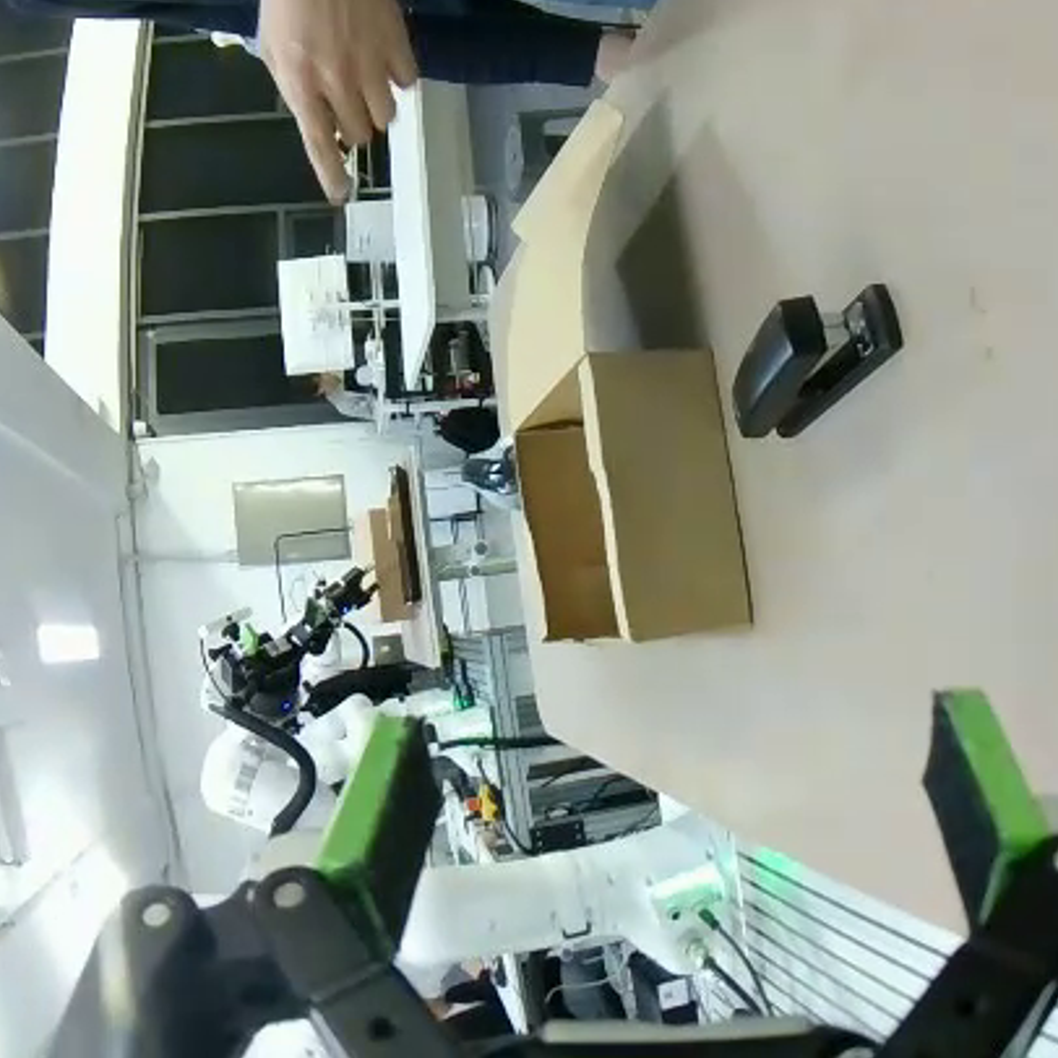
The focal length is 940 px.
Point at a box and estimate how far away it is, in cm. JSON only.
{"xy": [626, 486], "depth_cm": 57.0}
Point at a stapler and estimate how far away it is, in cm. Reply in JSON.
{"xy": [806, 358], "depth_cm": 40.7}
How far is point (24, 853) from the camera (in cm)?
285.7
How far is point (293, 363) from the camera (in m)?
4.932
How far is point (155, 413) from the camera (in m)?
5.914
